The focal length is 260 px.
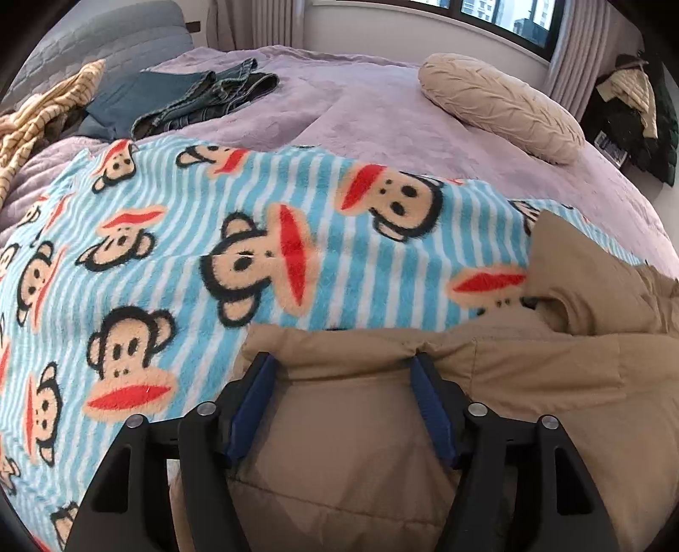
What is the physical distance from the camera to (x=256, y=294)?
0.13m

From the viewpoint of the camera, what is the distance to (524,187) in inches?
8.88

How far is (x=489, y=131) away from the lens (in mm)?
309

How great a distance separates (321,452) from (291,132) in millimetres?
301

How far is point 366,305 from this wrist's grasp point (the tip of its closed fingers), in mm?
30

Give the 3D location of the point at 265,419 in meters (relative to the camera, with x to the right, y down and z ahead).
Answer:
(-0.032, 0.054, 0.096)

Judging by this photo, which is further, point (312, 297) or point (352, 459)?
point (312, 297)

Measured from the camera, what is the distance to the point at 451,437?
0.201 ft

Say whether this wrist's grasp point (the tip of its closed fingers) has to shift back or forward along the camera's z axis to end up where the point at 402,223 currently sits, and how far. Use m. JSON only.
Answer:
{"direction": "forward", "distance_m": 0.037}

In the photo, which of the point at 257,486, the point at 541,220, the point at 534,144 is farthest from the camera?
the point at 534,144

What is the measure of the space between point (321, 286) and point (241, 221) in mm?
69

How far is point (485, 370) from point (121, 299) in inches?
7.86

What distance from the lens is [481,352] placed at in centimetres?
8.8

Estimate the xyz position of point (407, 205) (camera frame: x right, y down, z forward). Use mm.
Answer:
(46, -59, 171)

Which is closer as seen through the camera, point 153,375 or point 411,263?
point 153,375

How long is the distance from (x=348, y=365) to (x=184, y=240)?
0.423 ft

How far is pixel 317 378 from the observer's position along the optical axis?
11.0cm

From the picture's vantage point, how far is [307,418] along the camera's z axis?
0.10 meters

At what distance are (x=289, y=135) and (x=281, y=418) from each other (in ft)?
0.91

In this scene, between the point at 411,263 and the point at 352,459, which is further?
the point at 411,263

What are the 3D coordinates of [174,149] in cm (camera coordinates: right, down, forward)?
(-14.9, -12.4, 17.1)

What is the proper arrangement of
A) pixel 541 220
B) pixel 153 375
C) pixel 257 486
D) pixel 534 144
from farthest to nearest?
pixel 534 144, pixel 541 220, pixel 153 375, pixel 257 486

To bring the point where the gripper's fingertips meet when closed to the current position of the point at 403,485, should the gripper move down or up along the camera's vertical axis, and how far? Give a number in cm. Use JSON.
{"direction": "down", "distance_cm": 4.1}

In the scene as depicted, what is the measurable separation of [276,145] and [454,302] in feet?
0.76

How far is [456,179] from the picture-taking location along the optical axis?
0.22 metres

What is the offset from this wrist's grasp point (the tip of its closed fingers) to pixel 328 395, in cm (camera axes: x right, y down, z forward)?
(-0.6, 1.1, -2.5)

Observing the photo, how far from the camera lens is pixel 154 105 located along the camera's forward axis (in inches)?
11.82
